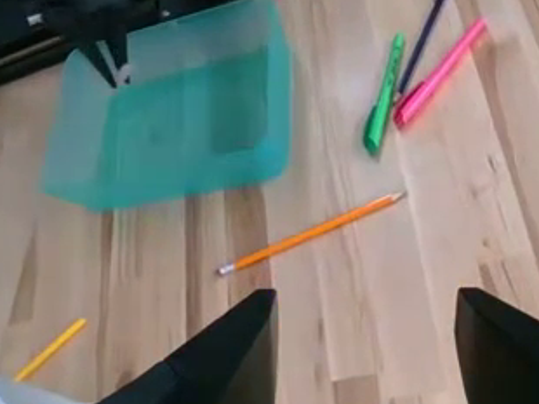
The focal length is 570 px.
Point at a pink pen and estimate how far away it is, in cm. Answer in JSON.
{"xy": [416, 100], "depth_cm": 53.5}
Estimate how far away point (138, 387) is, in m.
0.066
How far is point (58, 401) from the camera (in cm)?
43.7
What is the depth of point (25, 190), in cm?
67.2
